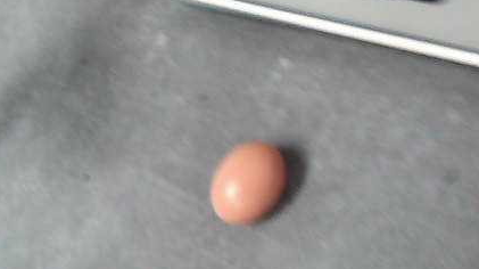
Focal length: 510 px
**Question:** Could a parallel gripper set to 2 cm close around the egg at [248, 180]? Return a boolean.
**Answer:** False

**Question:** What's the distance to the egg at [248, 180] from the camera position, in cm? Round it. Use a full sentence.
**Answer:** The egg at [248, 180] appears at a camera distance of 33 cm.

